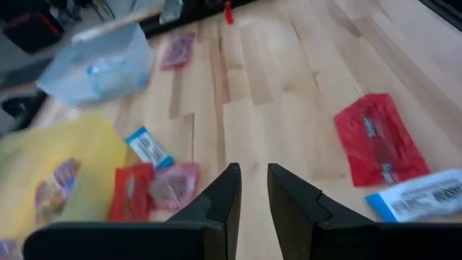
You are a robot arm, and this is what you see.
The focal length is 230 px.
Question: How big is the sideways gap from the hand to the red candy packet located at 385,159, and which way? No need to be exact.
Answer: Right by 134 mm.

Question: tcp to the yellow bin located at 82,139 along the approach axis, how far
No need to be exact.
Answer: About 222 mm.

Question: The yellow bin located at 82,139 sideways from the fingers: how far? No need to be exact.
Answer: Left by 234 mm.

